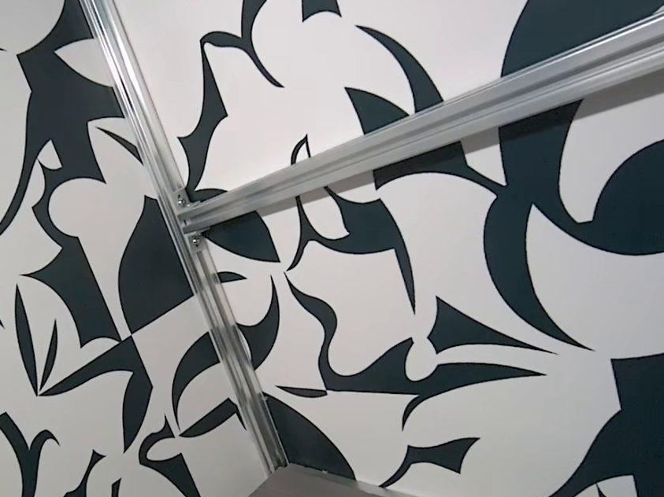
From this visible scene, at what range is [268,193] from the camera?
0.669 metres

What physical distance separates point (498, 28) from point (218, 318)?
510mm

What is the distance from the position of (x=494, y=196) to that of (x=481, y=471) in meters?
0.301

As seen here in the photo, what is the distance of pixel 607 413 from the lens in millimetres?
561

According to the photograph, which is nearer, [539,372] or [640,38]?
[640,38]

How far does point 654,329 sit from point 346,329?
0.296 meters

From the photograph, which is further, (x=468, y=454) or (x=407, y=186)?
(x=468, y=454)

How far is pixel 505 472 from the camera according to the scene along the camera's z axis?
2.103ft

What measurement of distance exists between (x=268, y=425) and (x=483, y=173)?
0.507 m

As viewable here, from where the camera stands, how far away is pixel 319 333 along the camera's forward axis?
73.9cm

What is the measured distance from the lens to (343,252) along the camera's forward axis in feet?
2.195

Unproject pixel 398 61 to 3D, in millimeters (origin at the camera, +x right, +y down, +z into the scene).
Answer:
(48, -155, 554)

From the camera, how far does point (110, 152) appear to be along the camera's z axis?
741 millimetres

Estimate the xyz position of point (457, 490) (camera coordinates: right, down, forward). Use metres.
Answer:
(0.143, 0.277, 0.688)

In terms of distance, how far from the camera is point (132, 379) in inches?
28.29

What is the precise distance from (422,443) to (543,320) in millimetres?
219

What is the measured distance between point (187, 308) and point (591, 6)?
56.5 cm

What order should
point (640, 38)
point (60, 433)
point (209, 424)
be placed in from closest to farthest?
point (640, 38)
point (60, 433)
point (209, 424)

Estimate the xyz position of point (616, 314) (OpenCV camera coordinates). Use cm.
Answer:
(22.0, 5.7, 53.3)

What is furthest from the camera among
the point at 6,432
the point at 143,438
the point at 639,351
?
the point at 143,438

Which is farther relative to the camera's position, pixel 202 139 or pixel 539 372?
pixel 202 139

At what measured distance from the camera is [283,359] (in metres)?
0.799

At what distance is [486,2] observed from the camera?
1.645 feet
